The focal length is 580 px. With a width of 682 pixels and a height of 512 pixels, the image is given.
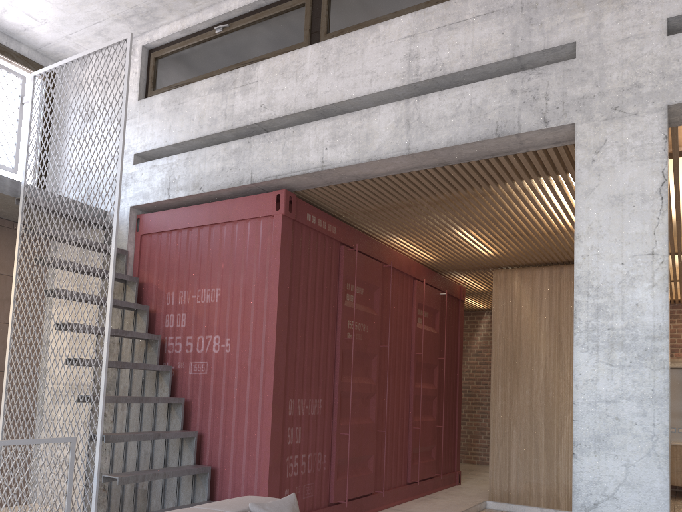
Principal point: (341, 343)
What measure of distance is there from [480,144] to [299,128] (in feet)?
5.32

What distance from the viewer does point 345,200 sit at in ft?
18.2

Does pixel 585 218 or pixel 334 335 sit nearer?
pixel 585 218

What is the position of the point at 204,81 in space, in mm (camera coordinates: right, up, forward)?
(-1321, 2531, 5638)

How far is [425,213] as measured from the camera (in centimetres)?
589

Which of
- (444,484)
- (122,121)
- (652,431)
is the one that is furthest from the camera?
(444,484)

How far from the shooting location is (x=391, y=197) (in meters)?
5.42

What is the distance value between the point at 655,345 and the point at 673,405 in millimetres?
7468

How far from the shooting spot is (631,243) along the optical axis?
3580 millimetres

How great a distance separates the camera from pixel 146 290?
19.5ft

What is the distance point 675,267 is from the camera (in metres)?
7.63

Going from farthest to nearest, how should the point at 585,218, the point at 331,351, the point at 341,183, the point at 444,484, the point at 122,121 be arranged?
the point at 444,484, the point at 331,351, the point at 341,183, the point at 122,121, the point at 585,218

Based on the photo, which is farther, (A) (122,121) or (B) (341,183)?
(B) (341,183)

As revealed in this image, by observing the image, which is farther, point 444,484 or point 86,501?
point 444,484

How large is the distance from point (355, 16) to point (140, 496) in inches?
186

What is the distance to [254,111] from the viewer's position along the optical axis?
5270 mm

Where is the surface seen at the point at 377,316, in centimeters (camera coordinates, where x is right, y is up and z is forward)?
(41, 32, 665)

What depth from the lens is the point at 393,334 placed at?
7.12m

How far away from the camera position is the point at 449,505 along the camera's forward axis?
7.23 m

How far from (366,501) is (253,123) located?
405 centimetres

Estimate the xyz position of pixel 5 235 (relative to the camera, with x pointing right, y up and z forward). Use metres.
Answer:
(-3.50, 1.13, 6.09)

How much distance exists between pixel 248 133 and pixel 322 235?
1.17m

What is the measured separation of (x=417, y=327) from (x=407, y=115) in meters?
3.56
